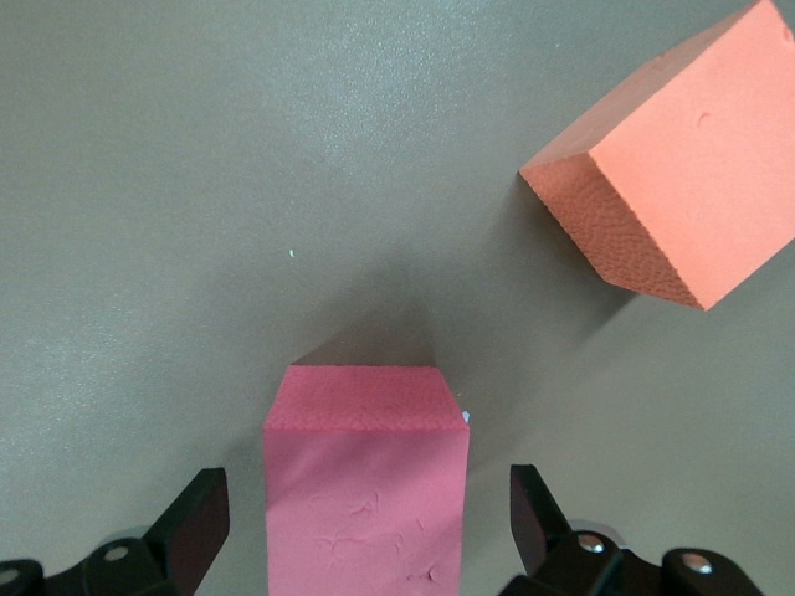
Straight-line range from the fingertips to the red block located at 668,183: 129mm.
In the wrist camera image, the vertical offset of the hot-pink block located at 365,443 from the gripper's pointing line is 24mm up.
